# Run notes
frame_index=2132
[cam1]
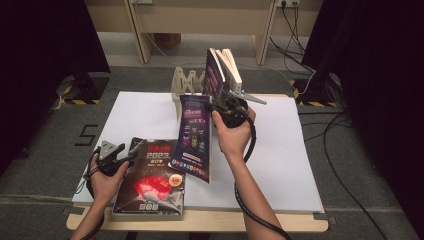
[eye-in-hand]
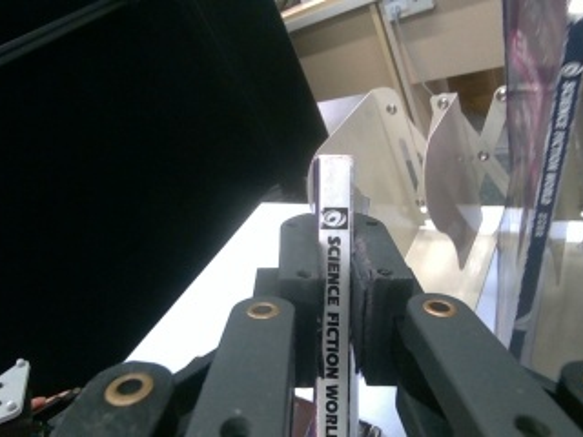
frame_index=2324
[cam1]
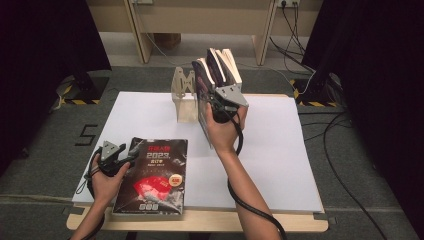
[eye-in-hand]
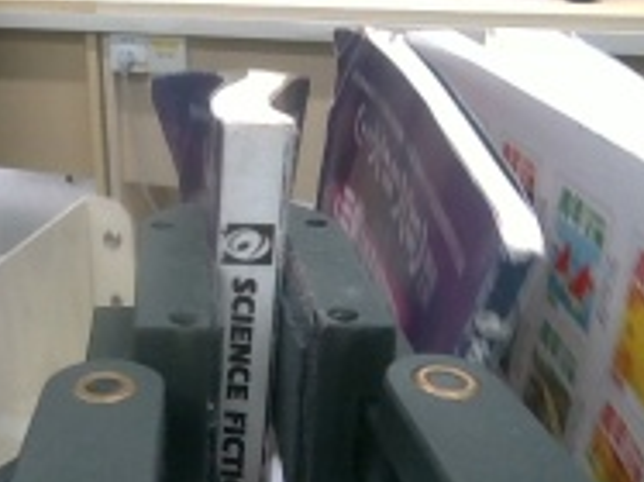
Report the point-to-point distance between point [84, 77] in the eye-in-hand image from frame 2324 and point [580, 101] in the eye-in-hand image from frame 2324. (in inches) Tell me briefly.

Approximately 59.8 inches.

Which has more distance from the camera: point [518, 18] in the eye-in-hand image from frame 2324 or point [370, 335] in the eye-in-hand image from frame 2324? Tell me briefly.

Point [518, 18] in the eye-in-hand image from frame 2324 is more distant.

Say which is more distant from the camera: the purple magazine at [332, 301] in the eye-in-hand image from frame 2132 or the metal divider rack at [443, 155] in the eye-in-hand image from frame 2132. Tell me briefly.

The more distant is the metal divider rack.

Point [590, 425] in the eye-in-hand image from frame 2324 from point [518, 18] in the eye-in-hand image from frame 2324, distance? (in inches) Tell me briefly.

Roughly 53.6 inches.

